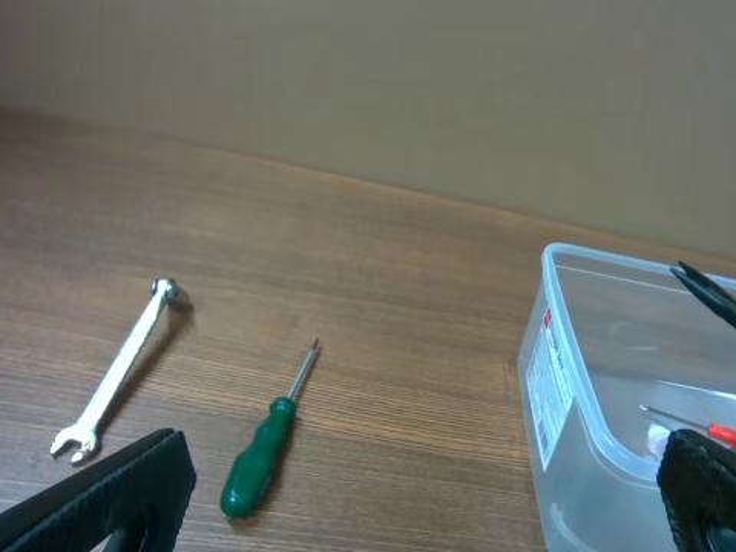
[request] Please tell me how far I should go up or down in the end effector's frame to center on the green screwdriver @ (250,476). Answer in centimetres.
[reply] You'd move 12.3 cm down.
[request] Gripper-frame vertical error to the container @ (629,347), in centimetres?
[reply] Move 14.1 cm down.
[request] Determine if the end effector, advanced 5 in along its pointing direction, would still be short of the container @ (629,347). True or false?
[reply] true
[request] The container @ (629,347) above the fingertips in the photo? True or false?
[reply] True.
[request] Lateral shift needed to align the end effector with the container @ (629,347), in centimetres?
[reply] 15.1 cm to the right or so.
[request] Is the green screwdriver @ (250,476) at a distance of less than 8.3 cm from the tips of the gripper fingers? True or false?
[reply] false
